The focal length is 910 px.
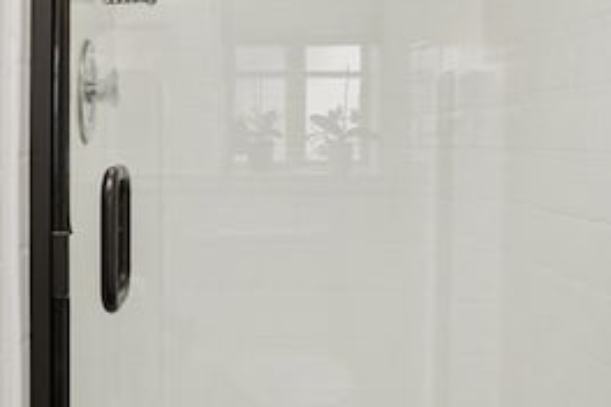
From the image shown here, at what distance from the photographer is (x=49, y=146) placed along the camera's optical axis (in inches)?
37.5

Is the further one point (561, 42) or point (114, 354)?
point (561, 42)

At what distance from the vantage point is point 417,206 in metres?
1.80

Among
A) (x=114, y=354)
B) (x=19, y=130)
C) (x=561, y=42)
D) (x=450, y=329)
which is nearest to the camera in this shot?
(x=19, y=130)

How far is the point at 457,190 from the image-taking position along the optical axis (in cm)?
179

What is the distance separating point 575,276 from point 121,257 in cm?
70

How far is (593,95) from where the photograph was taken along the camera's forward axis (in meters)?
1.39

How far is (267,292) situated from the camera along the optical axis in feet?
5.78

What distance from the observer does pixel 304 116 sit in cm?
175

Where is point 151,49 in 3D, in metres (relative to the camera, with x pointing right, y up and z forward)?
(-0.27, 0.27, 1.54)

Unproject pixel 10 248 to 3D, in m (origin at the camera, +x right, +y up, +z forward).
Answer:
(-0.30, -0.05, 0.91)

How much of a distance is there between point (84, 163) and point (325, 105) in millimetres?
764

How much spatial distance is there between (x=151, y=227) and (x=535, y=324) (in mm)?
690

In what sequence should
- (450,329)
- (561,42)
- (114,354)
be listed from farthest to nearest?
(450,329) → (561,42) → (114,354)

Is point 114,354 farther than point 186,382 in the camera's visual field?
No

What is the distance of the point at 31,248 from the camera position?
3.12 feet

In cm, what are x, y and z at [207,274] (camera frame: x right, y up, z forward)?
(-19, -13, 171)

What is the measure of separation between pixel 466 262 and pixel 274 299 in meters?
0.37

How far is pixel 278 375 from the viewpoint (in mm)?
1770

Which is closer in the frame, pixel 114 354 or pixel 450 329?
pixel 114 354

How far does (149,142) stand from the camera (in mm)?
1544

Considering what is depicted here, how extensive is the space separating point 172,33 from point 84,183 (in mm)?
592

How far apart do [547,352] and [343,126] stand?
1.81ft
